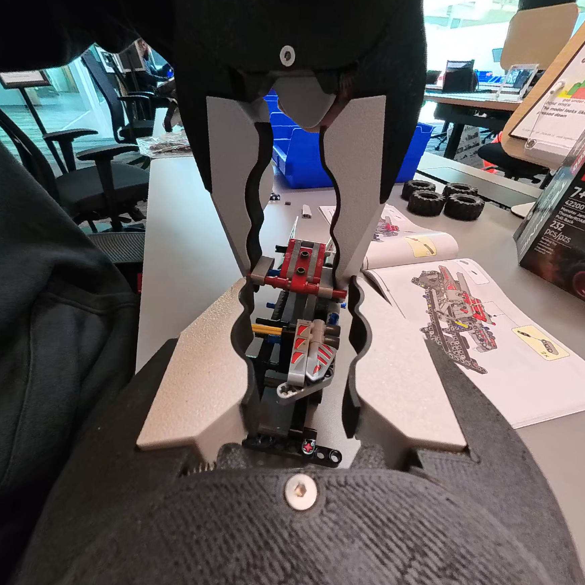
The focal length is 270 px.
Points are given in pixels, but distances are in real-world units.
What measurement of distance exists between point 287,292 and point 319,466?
0.109m

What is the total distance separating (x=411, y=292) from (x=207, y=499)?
0.890ft

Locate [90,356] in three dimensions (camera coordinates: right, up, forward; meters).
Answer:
(-0.171, -0.055, 0.234)

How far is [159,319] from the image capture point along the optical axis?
0.254 metres

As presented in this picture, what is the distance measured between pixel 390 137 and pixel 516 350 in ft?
0.725

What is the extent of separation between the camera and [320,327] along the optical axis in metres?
0.146

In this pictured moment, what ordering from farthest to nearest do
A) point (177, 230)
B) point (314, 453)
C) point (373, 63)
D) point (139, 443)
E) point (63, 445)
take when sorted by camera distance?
point (177, 230)
point (63, 445)
point (314, 453)
point (373, 63)
point (139, 443)

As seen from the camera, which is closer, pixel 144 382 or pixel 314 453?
pixel 144 382

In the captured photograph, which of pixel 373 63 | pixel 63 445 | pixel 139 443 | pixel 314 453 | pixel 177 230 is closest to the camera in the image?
pixel 139 443

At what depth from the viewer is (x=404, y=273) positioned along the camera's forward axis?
0.296 metres

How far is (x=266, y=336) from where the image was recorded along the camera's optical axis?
0.160 m

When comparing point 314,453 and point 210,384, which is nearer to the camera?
point 210,384

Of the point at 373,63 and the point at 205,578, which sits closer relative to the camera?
the point at 205,578

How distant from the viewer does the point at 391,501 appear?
0.046 meters

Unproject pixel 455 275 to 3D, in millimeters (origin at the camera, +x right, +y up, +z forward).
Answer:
(180, 17, 294)

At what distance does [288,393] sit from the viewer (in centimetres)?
12.6

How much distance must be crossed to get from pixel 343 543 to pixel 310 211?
433mm

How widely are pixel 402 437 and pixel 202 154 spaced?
0.452ft

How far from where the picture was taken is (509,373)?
0.206 m

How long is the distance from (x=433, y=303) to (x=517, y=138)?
35.6 cm

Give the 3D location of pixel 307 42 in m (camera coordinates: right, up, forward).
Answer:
(0.006, 0.088, 0.100)

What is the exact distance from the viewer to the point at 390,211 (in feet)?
1.499

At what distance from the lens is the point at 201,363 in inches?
3.21
